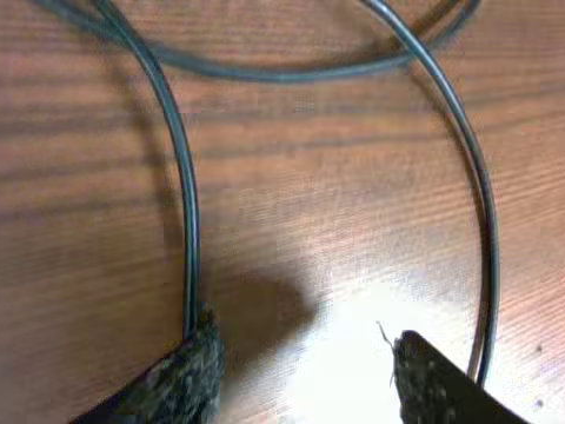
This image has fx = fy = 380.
Looking at point (473, 50) and point (213, 372), what sits nearer the lens is point (213, 372).
Straight-line distance, point (473, 50) to point (12, 269): 0.161 meters.
From the lens, point (24, 313) is about 0.088 meters away.
The depth of point (256, 34) exceeds that of point (35, 266) by 0.021 meters.
As far as I can tell, point (192, 141) is 0.102 meters from the camera.
Taking depth into account, point (35, 266) and point (256, 34) are 0.081 meters apart.
The z-distance from the camera to point (12, 269) is 0.087 meters.
The distance separating point (213, 372) and point (24, 313) is roughly 0.043 meters.
